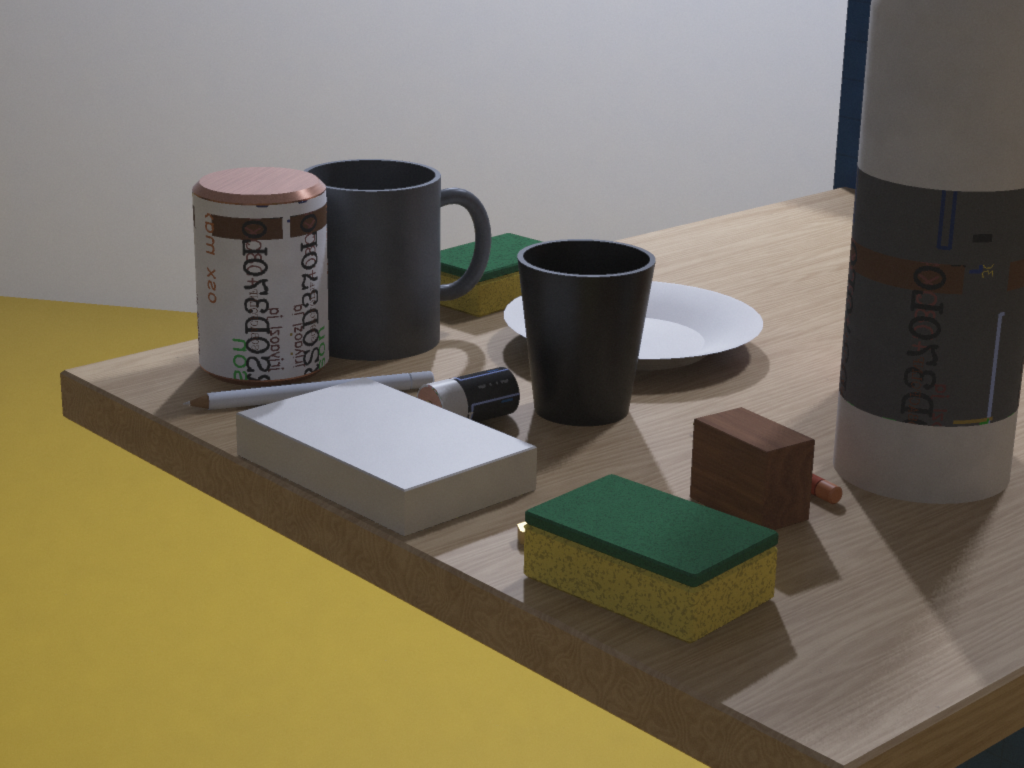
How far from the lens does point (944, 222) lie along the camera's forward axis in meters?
0.85

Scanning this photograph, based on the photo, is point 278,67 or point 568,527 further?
point 278,67

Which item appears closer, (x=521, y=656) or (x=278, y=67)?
(x=521, y=656)

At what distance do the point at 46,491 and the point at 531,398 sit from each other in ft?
6.52

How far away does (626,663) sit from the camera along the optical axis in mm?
742

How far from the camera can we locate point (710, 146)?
3400 millimetres

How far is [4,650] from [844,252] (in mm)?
1449

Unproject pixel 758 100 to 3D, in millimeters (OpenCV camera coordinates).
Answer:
(448, -515, 3354)

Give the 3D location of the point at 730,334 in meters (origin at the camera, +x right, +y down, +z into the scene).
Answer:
(0.130, -0.030, 1.101)

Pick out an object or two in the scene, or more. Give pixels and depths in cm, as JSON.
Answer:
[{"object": "box", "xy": [387, 454], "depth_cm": 87.9}, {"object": "mug", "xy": [390, 256], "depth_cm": 106.0}]

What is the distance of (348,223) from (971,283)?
0.37 m

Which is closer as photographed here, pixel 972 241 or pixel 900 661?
pixel 900 661

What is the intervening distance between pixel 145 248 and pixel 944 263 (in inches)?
118.66

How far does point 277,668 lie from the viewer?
2345 mm

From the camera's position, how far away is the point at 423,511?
85.1cm

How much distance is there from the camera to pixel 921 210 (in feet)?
2.79

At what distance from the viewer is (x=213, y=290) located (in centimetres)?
102.0

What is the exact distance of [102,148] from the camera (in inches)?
144.09
